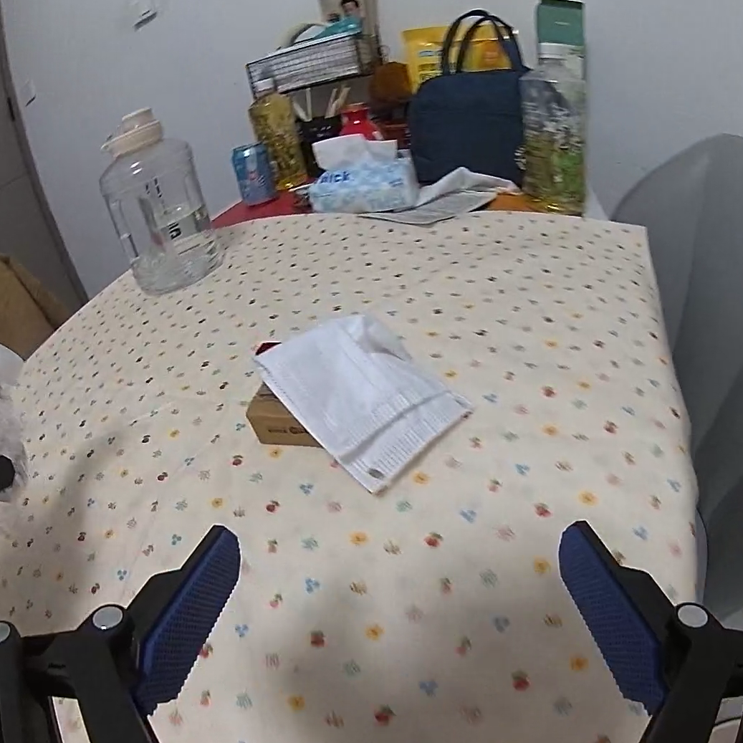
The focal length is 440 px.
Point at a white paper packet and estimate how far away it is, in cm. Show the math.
Location: (361, 400)
Opposite edges: (308, 331), (421, 453)
Size in pixels = sqrt((421 - 308)^2 + (453 - 331)^2) = 166 px
Physical size ≈ 9.1 cm
Distance from the camera = focal length * physical size / size in pixels = 440 * 9.1 / 166 = 24.1 cm
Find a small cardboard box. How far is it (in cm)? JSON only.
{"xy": [281, 417], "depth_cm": 24.5}
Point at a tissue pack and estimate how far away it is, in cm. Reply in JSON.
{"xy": [364, 183], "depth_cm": 52.4}
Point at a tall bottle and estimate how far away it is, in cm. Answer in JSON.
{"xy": [555, 129], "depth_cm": 43.2}
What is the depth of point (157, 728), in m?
0.139
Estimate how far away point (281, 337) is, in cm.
34.5
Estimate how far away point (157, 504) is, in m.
0.238
